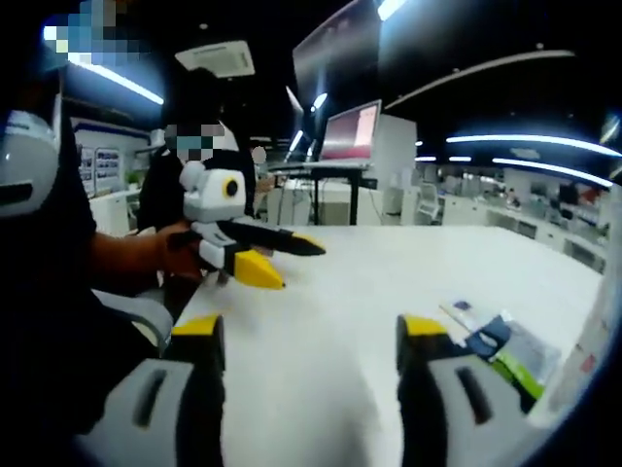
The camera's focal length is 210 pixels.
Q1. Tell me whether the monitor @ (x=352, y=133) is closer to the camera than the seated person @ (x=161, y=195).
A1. no

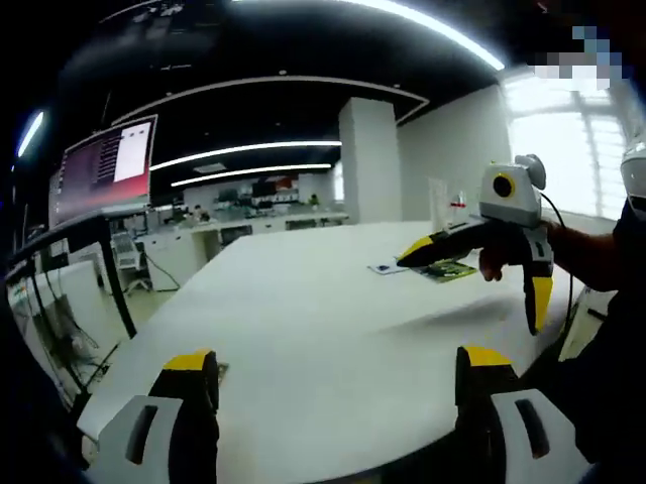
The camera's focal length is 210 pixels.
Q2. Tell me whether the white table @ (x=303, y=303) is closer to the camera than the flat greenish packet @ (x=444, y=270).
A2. yes

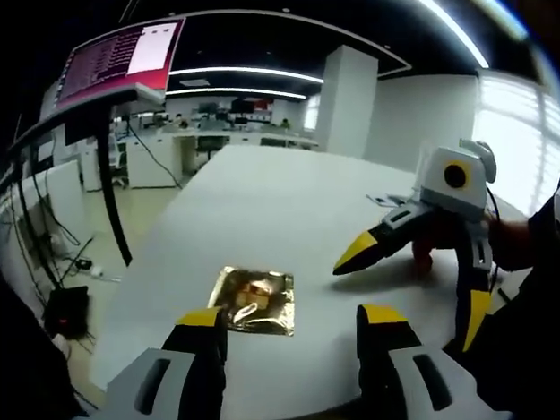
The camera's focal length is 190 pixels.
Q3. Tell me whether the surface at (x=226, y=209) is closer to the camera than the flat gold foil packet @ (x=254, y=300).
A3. no

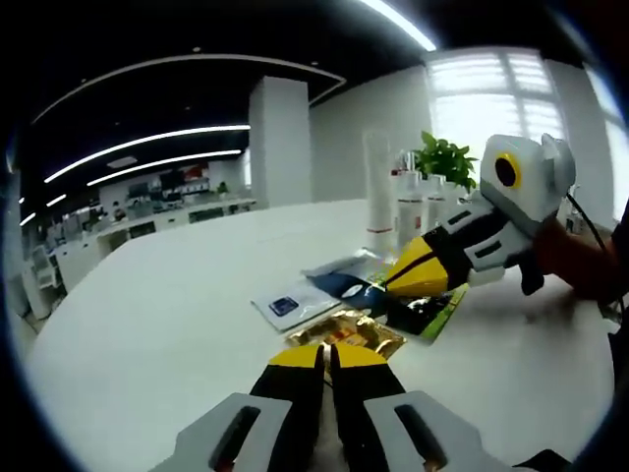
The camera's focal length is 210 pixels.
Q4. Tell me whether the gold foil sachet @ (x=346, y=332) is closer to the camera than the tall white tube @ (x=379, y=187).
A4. yes

